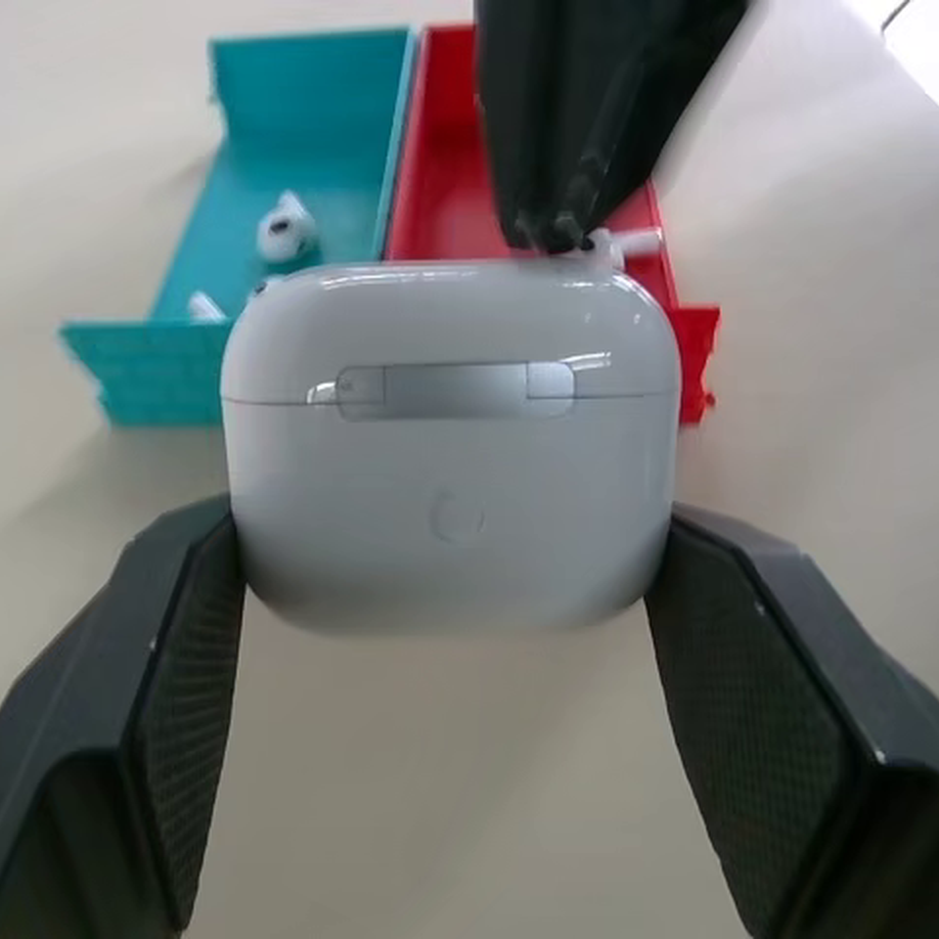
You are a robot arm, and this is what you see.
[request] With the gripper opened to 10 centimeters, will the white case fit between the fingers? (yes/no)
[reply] yes
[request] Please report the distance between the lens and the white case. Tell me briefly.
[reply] Around 8.5 centimeters.
